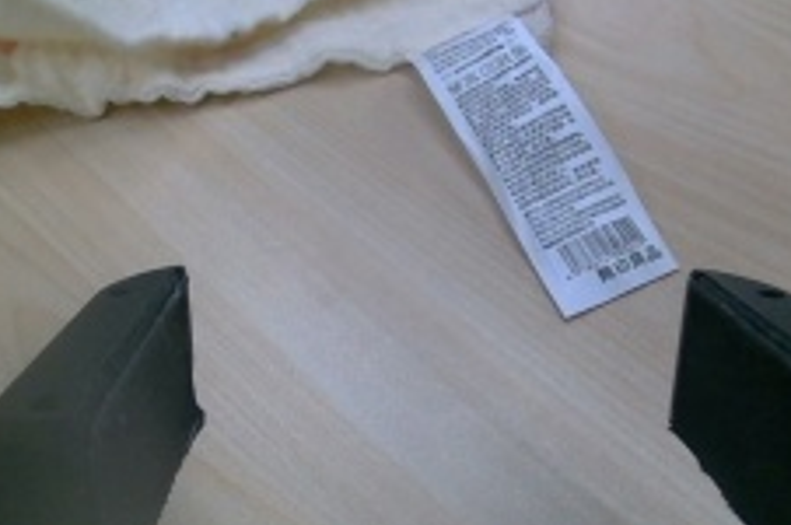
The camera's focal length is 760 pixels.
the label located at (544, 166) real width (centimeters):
3
